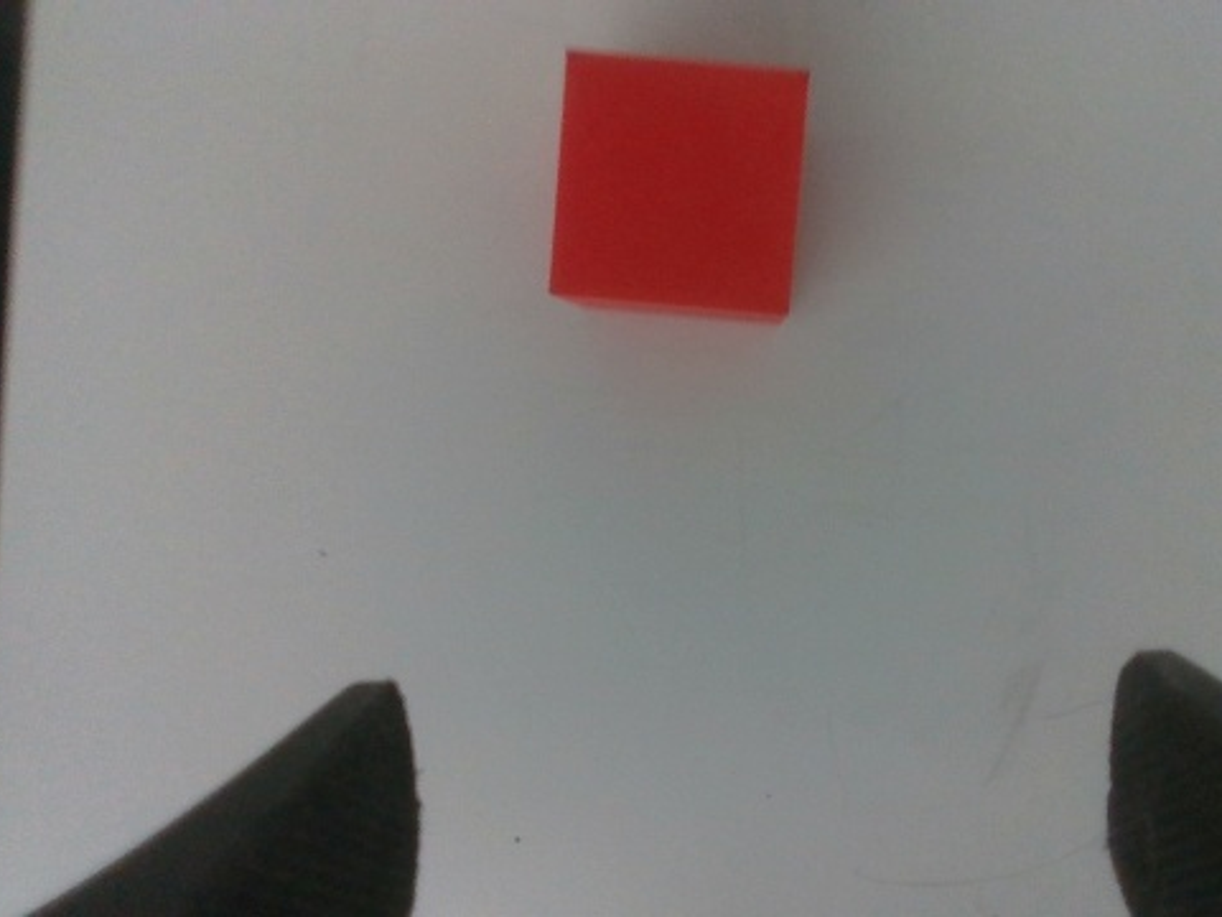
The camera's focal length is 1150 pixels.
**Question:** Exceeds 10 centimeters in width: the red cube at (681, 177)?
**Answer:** no

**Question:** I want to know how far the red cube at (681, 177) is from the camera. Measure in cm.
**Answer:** 22.7 centimeters

